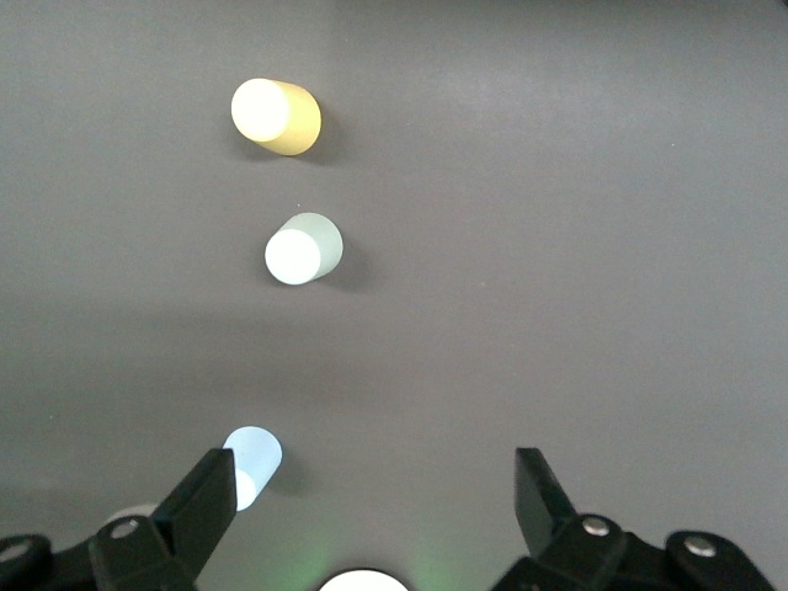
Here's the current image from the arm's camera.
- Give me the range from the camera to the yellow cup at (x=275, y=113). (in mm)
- Approximately 443 millimetres
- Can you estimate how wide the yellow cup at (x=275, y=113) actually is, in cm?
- Approximately 7 centimetres
